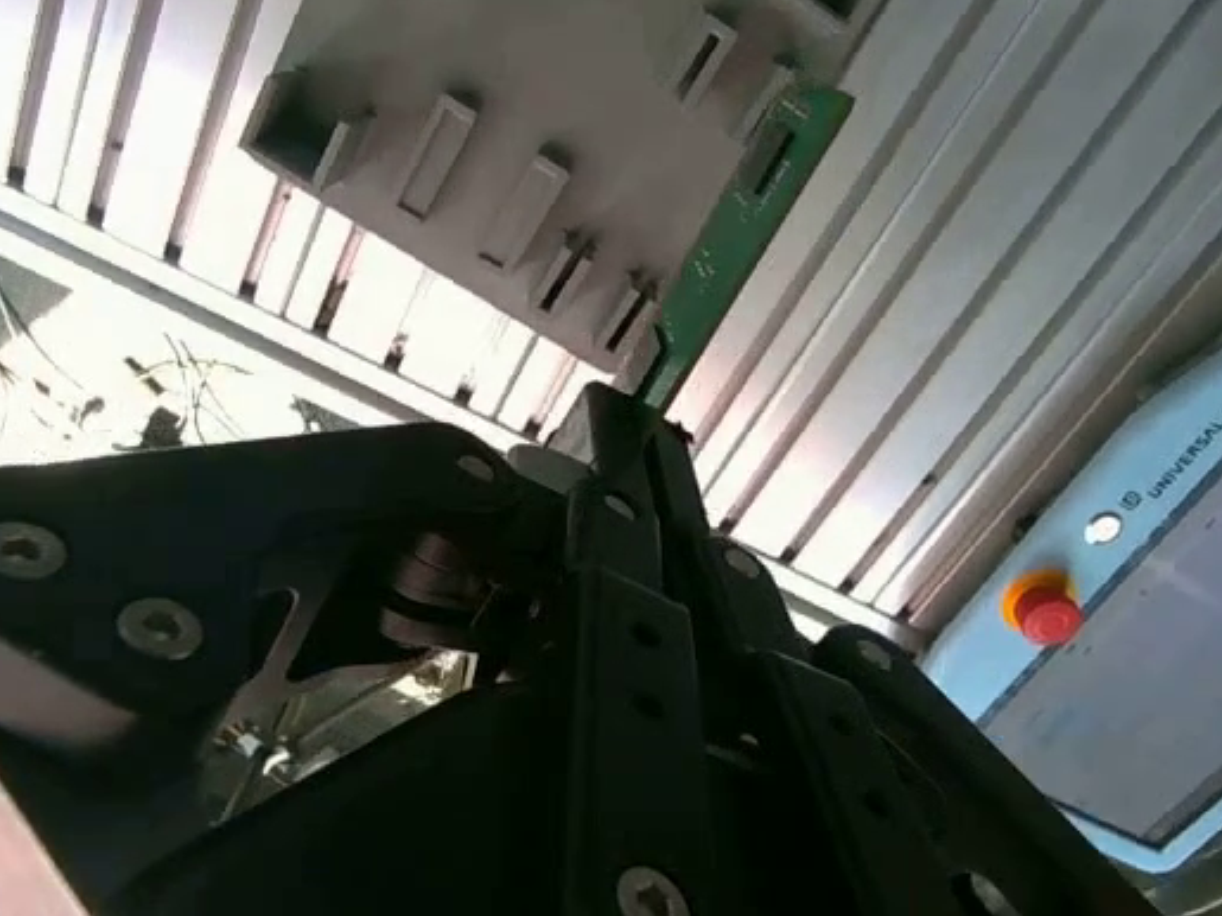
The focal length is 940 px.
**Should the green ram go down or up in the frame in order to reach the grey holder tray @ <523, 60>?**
Up

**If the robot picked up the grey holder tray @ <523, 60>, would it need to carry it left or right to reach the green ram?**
Right

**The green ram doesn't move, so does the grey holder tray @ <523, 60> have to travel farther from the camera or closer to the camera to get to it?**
Closer

